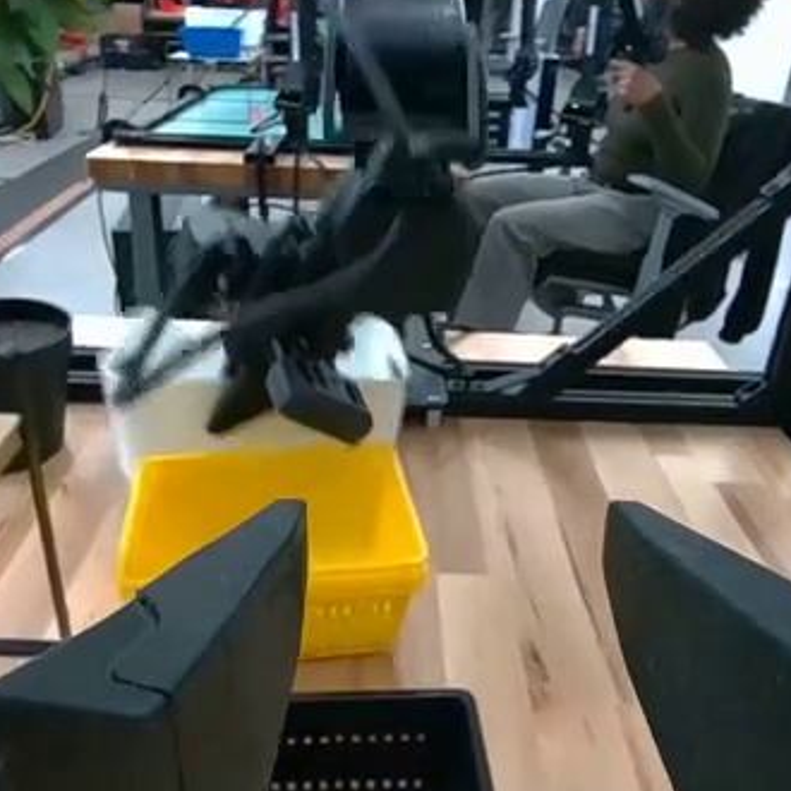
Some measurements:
**Question:** From the wrist cam's point of view, where is the black basket at pixel (379, 758) relative to the gripper's aim, horizontally and vertically? Measure in cm. Use signs: + is right and down.
**Answer:** (-1.9, 20.3)

**Question:** How far to the side of the end effector does the yellow basket at pixel (197, 492) lie? Measure in cm. Count right as positive.
**Answer:** -13.3

**Question:** Still short of the yellow basket at pixel (197, 492) after the jaws advance 14 cm straight ahead? True or false?
**Answer:** True

